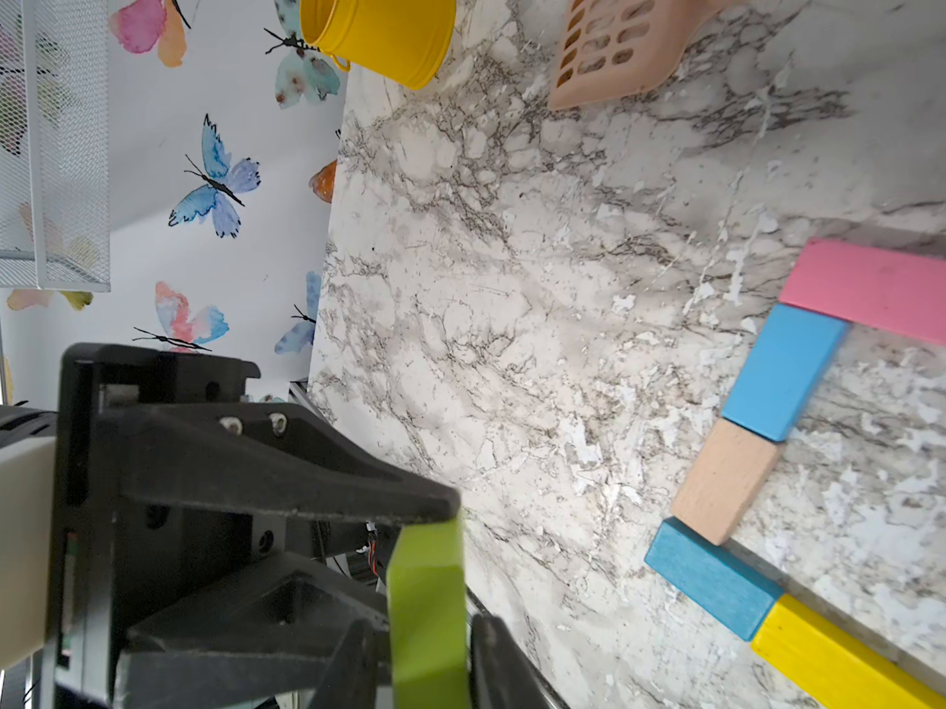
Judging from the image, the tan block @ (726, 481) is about 58 mm long.
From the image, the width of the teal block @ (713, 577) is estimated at 32 mm.
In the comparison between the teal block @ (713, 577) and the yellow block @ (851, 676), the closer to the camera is the yellow block.
